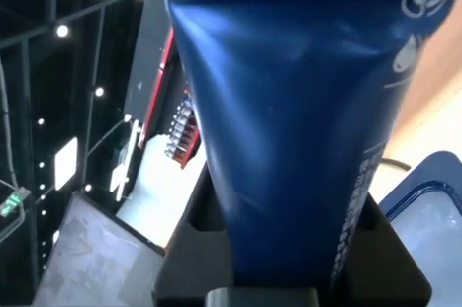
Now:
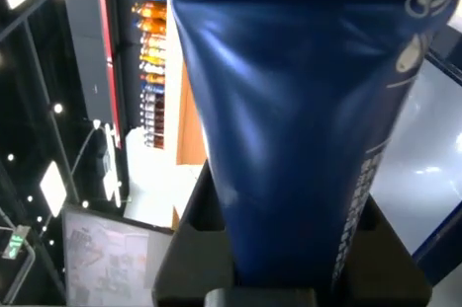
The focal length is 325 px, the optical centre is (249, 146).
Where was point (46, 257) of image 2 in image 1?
[33, 225]
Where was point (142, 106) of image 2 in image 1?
[176, 117]
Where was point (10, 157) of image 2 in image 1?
[40, 121]
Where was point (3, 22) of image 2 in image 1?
[84, 3]
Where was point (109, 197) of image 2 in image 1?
[112, 189]
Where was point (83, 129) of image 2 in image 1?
[114, 118]
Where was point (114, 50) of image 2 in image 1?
[169, 59]
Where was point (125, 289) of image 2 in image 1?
[98, 292]
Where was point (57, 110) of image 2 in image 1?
[98, 93]
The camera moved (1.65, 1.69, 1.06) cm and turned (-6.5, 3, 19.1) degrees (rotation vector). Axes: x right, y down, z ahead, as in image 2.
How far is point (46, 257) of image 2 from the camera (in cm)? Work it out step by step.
Match in image 1: (33, 225)
Lens distortion: small
Corrected for the turn = (33, 225) rotated by (6.5, -3, -19.1) degrees = (48, 258)
Shift in x = 48 - 46 = 2 px, too small to triangulate
Depth ≈ 399.2 cm
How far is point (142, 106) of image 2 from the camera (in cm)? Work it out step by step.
Match in image 1: (176, 117)
Lens distortion: small
Corrected for the turn = (176, 117) rotated by (6.5, -3, -19.1) degrees = (145, 109)
Shift in x = 145 - 142 = 3 px, too small to triangulate
Depth ≈ 226.9 cm
